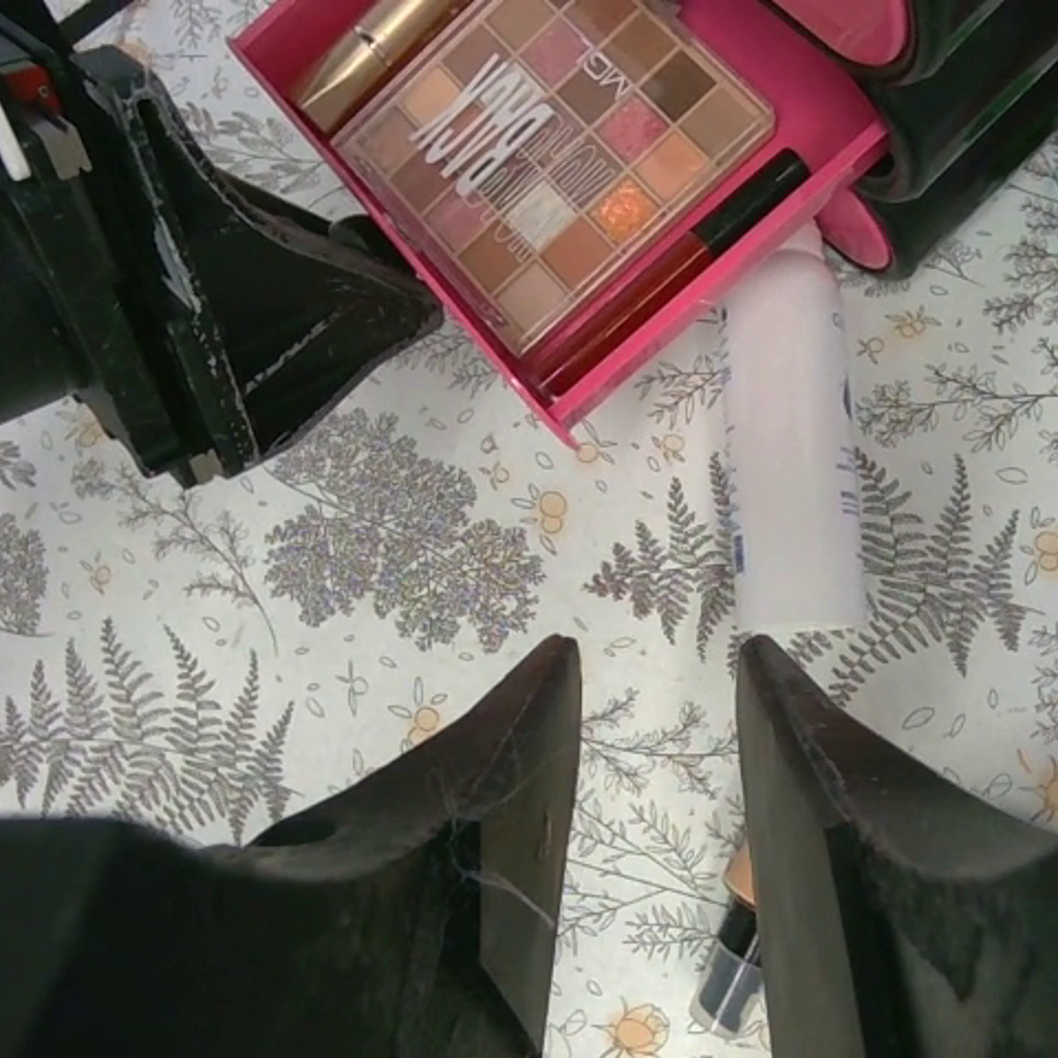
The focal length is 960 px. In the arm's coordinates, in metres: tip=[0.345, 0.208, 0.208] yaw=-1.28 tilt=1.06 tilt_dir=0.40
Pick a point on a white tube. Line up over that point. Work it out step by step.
White tube: pixel (785, 331)
Going straight down, the gripper lands at: (776, 685)
Gap right in the picture ≈ 0.010 m
Gap up in the picture ≈ 0.117 m
Picture right, in the arm's axes = (cos(yaw), sin(yaw)) = (cos(-1.28), sin(-1.28)) = (0.287, -0.958)
Picture up, in the arm's axes = (-sin(yaw), cos(yaw)) = (0.958, 0.287)
Move = gap right × picture right + gap up × picture up = 0.010 × (0.287, -0.958) + 0.117 × (0.958, 0.287) = (0.115, 0.024) m
Goal = tip + move = (0.345, 0.208) + (0.115, 0.024) = (0.460, 0.232) m
Distance to move = √(0.115² + 0.024²) = 0.117 m
Already lined up (within 0.02 m)? 0.117 ≥ 0.02, so no
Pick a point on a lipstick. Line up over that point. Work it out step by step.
Lipstick: pixel (331, 93)
Going straight down, the gripper lands at: (776, 685)
Gap right in the picture ≈ -0.130 m
Gap up in the picture ≈ 0.190 m
Picture right, in the arm's axes = (cos(yaw), sin(yaw)) = (cos(-1.28), sin(-1.28)) = (0.287, -0.958)
Picture up, in the arm's axes = (-sin(yaw), cos(yaw)) = (0.958, 0.287)
Move = gap right × picture right + gap up × picture up = -0.130 × (0.287, -0.958) + 0.190 × (0.958, 0.287) = (0.145, 0.179) m
Goal = tip + move = (0.345, 0.208) + (0.145, 0.179) = (0.490, 0.387) m
Distance to move = √(0.145² + 0.179²) = 0.230 m
Already lined up (within 0.02 m)? 0.230 ≥ 0.02, so no
